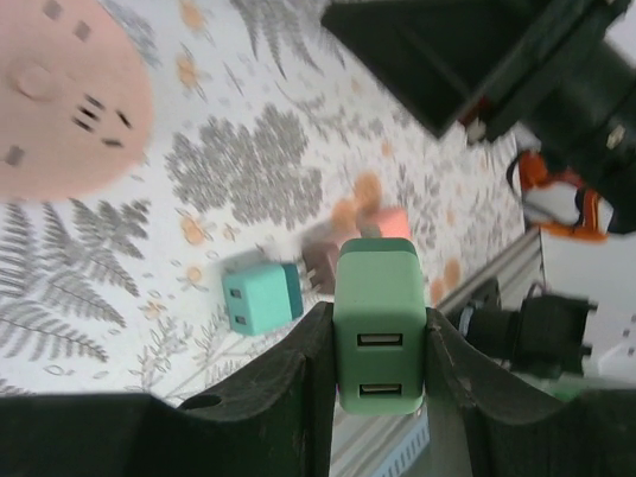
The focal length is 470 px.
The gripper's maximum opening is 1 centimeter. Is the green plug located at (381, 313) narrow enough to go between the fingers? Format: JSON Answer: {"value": false}
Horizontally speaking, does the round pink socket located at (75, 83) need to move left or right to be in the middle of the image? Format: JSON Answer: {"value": "right"}
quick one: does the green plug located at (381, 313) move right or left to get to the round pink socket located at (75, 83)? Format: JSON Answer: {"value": "left"}
